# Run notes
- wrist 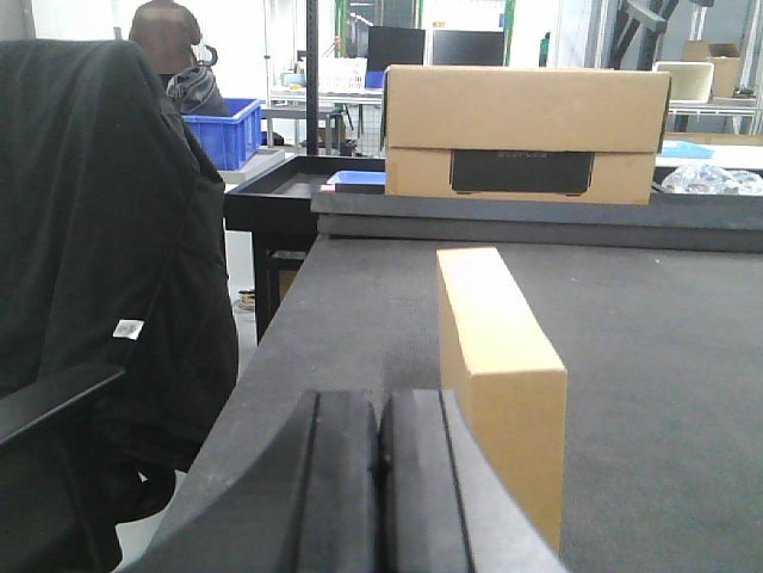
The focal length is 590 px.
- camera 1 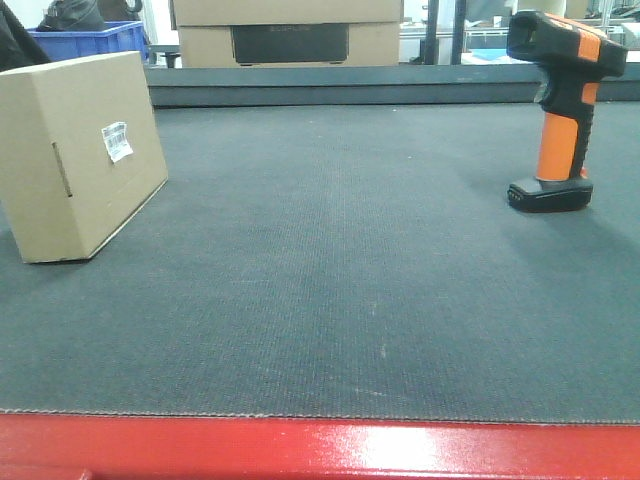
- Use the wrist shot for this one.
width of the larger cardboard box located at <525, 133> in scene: 21.8 cm
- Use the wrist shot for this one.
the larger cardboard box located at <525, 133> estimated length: 46.9 cm
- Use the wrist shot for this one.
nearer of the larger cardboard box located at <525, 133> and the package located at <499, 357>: the package
